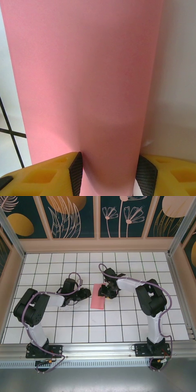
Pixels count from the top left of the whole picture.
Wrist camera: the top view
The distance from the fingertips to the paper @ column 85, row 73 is 0.05 m.
